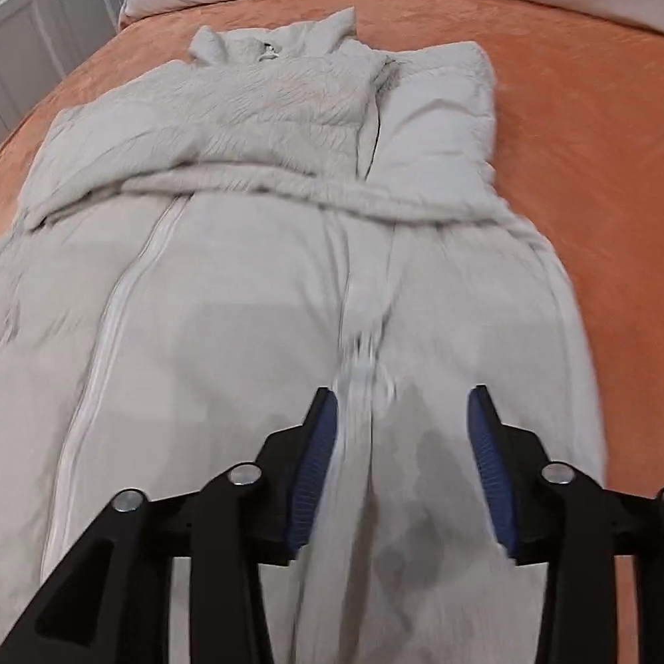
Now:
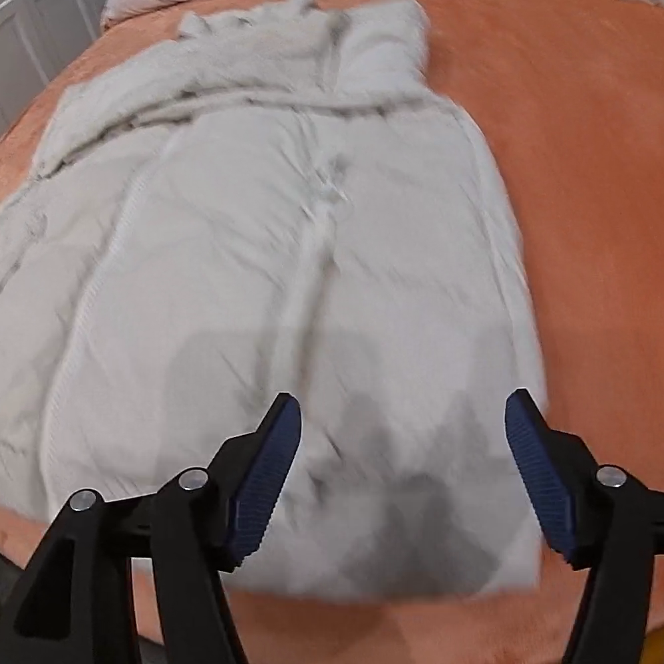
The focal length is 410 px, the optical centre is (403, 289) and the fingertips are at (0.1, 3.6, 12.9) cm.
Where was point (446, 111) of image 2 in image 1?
[523, 239]
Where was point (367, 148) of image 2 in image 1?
[418, 294]
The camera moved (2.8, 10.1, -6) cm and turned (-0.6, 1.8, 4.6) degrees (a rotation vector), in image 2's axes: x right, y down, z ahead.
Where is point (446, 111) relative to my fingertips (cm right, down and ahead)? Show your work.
Same point in image 1: (523, 239)
Lens distortion: too large to triangulate
Depth ≈ 30.0 cm
Right of the camera ≈ 3.4 cm
Down from the camera ≈ -14.0 cm
From the fingertips = (right, down, depth) - fingertips = (3.4, -14.0, 30.0) - (0.1, 3.6, 12.9) = (3.3, -17.6, 17.1) cm
If I closed now, would that point be between the fingertips? no
